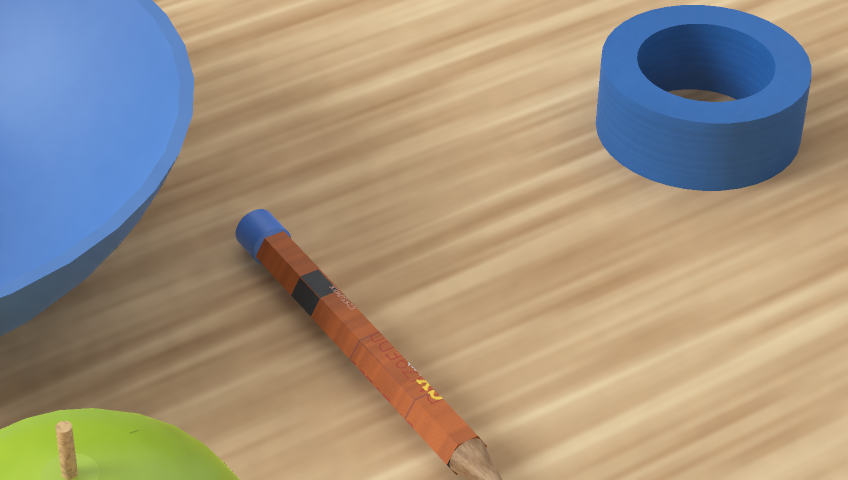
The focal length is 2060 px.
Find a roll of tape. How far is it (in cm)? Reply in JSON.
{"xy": [702, 129], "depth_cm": 46.0}
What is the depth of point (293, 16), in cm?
52.3
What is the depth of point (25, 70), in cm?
47.3
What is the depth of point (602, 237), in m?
0.457
